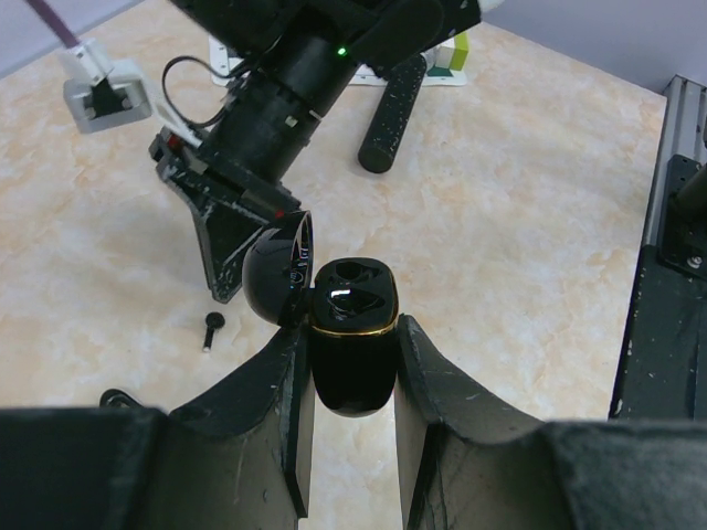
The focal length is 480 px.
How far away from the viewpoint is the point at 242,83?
29.9 cm

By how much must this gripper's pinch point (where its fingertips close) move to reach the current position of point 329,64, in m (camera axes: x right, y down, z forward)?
(-0.015, -0.145, 0.148)

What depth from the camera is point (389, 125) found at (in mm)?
523

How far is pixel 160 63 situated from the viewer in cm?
57.8

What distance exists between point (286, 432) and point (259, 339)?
1.055 ft

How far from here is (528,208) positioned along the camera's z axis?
0.531 meters

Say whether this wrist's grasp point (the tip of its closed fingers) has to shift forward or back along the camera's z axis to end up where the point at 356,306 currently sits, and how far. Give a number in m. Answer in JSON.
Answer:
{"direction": "back", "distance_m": 0.030}

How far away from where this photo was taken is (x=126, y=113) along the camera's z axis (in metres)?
0.270

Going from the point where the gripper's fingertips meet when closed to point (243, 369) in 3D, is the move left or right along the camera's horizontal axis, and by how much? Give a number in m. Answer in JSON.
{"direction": "left", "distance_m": 0.023}

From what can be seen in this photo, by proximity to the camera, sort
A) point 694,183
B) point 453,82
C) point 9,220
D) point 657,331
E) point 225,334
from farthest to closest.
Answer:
point 453,82, point 694,183, point 657,331, point 9,220, point 225,334

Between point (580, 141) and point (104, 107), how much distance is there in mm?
562

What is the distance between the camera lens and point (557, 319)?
0.453m

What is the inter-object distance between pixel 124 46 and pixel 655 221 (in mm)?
670

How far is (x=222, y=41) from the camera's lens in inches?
10.70

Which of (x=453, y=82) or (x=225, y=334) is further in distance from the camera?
(x=453, y=82)

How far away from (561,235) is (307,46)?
0.354m

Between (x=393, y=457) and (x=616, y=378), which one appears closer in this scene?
(x=393, y=457)

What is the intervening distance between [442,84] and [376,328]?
1.959ft

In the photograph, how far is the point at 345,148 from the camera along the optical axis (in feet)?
1.771

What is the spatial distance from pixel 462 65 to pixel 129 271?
506mm

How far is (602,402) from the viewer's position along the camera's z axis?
0.411 metres

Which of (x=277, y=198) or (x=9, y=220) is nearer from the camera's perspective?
(x=277, y=198)

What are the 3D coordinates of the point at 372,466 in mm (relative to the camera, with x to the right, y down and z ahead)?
(14, 150, 353)

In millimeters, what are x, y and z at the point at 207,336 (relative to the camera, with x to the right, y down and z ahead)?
(-119, 58, 387)

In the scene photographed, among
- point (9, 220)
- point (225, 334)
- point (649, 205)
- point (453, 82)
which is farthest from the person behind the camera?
point (453, 82)

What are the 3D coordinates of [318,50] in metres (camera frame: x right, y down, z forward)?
(-0.021, -0.131, 0.291)

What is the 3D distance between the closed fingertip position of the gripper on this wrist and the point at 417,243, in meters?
0.338
